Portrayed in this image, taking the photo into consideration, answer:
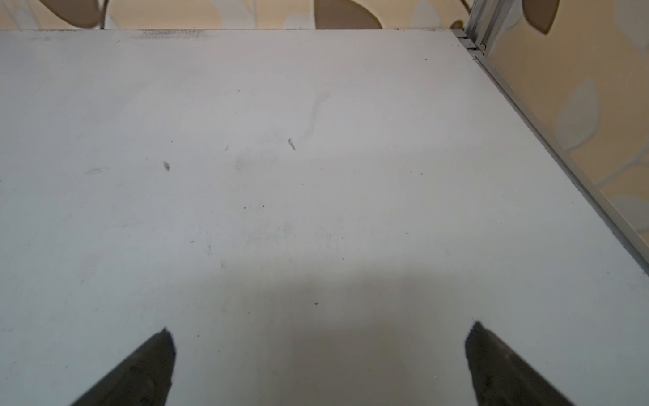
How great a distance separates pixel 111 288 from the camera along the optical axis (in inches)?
6.88

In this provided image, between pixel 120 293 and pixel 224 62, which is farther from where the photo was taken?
pixel 224 62

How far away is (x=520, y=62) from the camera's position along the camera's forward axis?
0.326 meters

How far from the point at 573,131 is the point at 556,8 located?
0.113 meters

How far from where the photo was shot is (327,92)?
30.7cm

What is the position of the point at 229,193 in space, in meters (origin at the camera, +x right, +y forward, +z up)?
(-0.071, 0.221, 0.007)

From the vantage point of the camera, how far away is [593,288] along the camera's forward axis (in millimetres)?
206

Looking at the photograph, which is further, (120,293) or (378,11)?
(378,11)

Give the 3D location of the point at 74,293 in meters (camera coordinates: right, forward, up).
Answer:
(-0.144, 0.171, -0.048)

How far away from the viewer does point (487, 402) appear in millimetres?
96

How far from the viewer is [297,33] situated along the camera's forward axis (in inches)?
15.21

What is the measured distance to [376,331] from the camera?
0.176m

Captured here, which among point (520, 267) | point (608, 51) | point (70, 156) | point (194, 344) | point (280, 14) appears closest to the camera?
point (194, 344)

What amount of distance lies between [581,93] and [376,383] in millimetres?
296

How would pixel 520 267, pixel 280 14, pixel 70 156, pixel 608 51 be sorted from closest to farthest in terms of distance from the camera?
pixel 520 267
pixel 70 156
pixel 608 51
pixel 280 14

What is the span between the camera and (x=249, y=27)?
0.400 m

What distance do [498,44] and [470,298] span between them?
0.295m

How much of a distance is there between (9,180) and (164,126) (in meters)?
0.112

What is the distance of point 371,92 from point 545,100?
0.573 feet

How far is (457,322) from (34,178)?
0.305m

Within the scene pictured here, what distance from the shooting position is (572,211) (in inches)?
9.76

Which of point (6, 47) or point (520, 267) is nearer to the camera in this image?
point (520, 267)

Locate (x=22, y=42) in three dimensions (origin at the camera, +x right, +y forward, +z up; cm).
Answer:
(-36.0, 33.3, 17.8)
